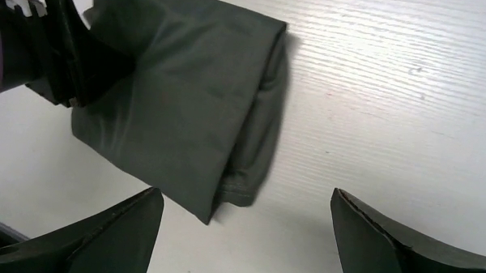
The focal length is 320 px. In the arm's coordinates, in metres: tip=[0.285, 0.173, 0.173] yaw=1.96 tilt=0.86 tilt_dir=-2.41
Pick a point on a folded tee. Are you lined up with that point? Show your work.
Folded tee: pixel (178, 100)
Where the gripper would land if lowered straight down: (316, 164)
Error right in the picture ≈ -0.142 m
Error up in the picture ≈ 0.062 m
Picture right, in the arm's axes = (cos(yaw), sin(yaw)) = (cos(1.96), sin(1.96)) = (-0.379, 0.925)
Picture up, in the arm's axes = (-sin(yaw), cos(yaw)) = (-0.925, -0.379)
Move = error right · picture right + error up · picture up = -0.142 · (-0.379, 0.925) + 0.062 · (-0.925, -0.379) = (-0.004, -0.155) m
Goal = tip + move = (0.285, 0.173) + (-0.004, -0.155) = (0.281, 0.018) m
Distance to move = √((-0.004)² + (-0.155)²) = 0.155 m
Lined up (within 0.02 m)? 0.155 ≥ 0.02, so no
